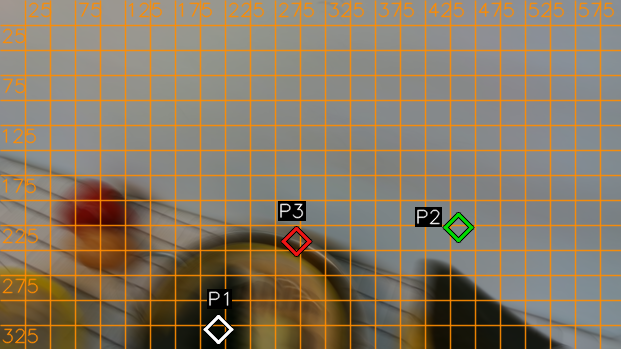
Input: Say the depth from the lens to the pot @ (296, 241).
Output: About 615mm.
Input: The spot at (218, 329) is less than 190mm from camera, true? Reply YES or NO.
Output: YES.
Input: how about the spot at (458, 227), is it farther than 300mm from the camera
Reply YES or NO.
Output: YES.
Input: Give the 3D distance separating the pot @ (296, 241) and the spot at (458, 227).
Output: About 218mm.
